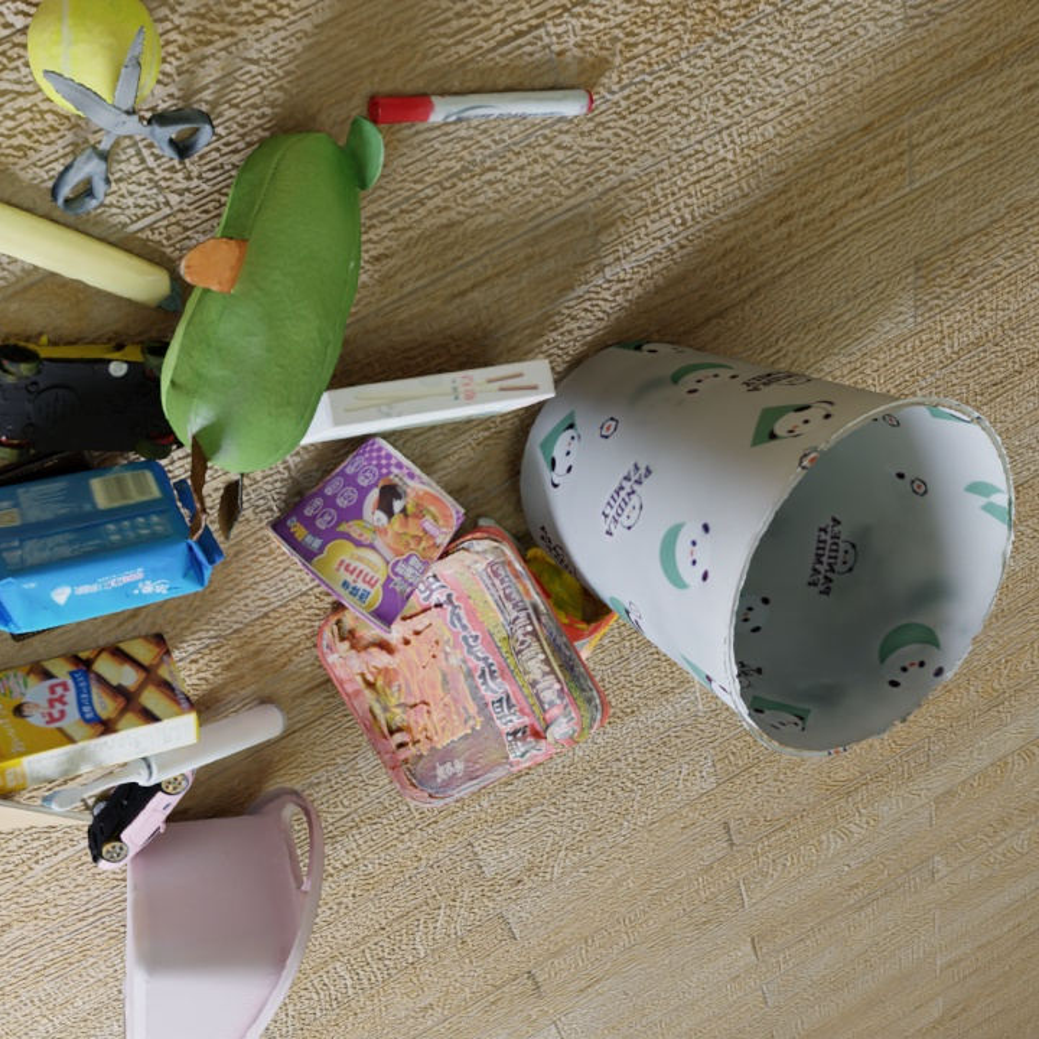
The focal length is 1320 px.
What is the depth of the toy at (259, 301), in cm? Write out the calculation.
Endpoints: (310, 132), (224, 536)
Real size: about 23.2 cm
Size in the image = sqrt((310 - 224)^2 + (536 - 132)^2) = 413 px
Distance from the camera = focal length * real size / size in the image = 1320 * 23.2 / 413 = 74.2 cm
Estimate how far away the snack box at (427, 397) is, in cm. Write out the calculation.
Endpoints: (312, 418), (553, 380)
Real size: about 15.8 cm
Size in the image = sqrt((553 - 312)^2 + (418 - 380)^2) = 244 px
Distance from the camera = focal length * real size / size in the image = 1320 * 15.8 / 244 = 85.5 cm
